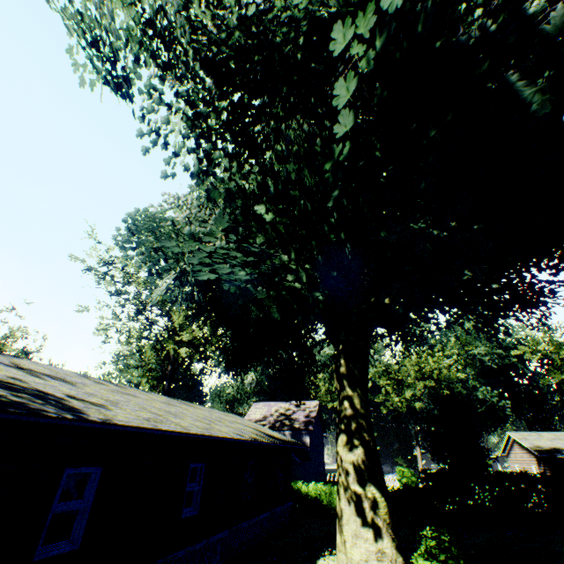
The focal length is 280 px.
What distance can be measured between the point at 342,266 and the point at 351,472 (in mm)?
8240

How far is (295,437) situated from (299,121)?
130 ft

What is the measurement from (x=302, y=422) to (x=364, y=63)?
43049 millimetres

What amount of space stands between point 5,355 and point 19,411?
22.2 ft

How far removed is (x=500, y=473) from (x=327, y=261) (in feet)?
81.6

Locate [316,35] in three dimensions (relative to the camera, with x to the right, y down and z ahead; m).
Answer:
(0.78, -5.51, 6.31)

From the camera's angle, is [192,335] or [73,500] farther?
[192,335]

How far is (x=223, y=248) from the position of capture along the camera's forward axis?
35.3 ft

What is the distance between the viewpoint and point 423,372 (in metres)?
48.0

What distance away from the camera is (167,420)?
9312 mm

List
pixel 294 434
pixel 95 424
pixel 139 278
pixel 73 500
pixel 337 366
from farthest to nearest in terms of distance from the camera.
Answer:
1. pixel 294 434
2. pixel 139 278
3. pixel 73 500
4. pixel 337 366
5. pixel 95 424

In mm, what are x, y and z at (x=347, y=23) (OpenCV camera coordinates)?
(944, -3719, 4055)

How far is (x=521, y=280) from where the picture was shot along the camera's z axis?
869cm

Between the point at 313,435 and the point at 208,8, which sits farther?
the point at 313,435

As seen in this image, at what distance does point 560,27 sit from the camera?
381cm

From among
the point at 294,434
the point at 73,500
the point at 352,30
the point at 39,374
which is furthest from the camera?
the point at 294,434

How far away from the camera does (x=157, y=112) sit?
10.8m

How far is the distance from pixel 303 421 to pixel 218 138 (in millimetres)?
40417

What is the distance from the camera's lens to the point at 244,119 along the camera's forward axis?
911 cm

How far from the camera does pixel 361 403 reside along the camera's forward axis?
37.6ft

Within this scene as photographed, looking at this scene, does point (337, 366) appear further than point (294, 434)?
No

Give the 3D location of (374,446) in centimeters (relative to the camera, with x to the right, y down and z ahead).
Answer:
(353, 625, 1072)

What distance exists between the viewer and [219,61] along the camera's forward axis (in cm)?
896
